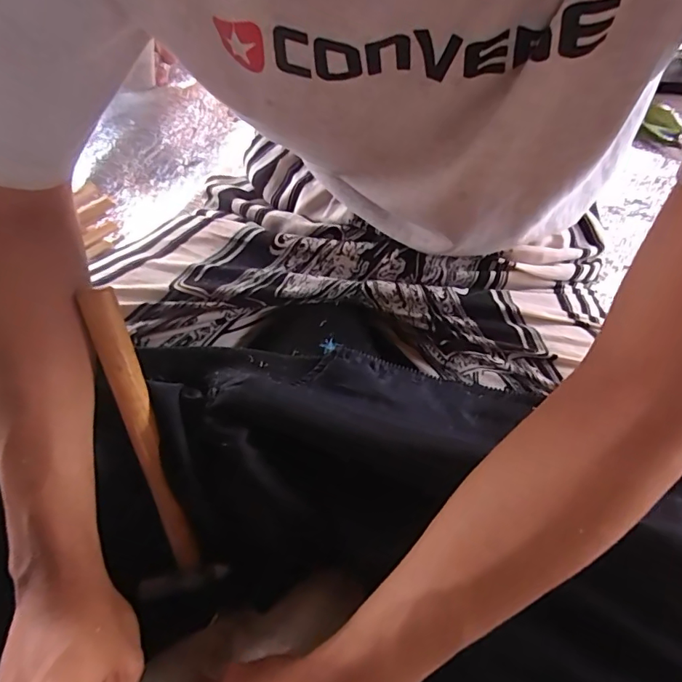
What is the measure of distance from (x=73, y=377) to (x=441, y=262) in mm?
291

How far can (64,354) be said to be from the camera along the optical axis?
0.326 m

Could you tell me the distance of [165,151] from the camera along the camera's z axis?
707 millimetres

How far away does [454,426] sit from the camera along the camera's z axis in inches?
14.39

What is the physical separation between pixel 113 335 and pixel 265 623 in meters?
0.267

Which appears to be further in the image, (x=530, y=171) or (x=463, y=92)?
(x=530, y=171)

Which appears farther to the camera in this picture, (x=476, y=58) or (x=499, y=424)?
(x=499, y=424)

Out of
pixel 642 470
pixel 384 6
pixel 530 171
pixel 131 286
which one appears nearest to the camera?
pixel 384 6

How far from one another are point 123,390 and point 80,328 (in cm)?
5.3

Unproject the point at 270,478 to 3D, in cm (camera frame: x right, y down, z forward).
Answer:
(-5.1, 10.1, 34.9)

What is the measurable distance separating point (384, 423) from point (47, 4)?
32.0 centimetres

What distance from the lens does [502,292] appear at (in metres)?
0.400

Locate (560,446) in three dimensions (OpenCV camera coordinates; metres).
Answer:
(0.118, 0.057, 0.257)

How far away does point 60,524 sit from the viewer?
0.309 m

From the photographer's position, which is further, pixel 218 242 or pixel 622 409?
pixel 218 242

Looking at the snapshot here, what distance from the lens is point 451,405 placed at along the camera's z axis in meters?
0.375

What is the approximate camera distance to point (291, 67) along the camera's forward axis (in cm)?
24.6

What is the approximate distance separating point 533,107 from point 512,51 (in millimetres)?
27

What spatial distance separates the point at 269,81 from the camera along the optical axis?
0.845 ft

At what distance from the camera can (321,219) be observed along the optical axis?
16.28 inches

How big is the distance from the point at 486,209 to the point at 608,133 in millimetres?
77

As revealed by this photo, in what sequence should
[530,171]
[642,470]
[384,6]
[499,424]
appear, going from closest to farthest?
[384,6] → [642,470] → [530,171] → [499,424]

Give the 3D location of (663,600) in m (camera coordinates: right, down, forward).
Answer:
(0.186, 0.150, 0.277)
